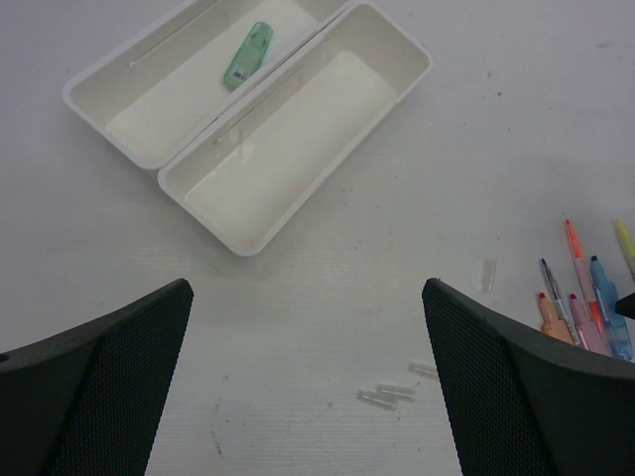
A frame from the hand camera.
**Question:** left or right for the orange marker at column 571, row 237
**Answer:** right

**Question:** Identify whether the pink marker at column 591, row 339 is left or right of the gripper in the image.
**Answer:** right

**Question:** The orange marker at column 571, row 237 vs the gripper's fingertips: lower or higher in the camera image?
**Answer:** higher

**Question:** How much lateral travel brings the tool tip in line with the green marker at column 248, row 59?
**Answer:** 6.1 cm to the left

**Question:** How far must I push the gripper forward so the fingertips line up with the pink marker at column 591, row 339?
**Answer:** 10.7 cm

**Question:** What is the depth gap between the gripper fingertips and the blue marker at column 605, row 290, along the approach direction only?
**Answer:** 15.6 cm

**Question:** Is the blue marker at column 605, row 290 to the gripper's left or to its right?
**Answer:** right

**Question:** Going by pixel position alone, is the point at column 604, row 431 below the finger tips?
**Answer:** yes

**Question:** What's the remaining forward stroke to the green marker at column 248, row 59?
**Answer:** 29.0 cm

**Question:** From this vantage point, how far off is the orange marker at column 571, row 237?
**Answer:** 43.0 cm

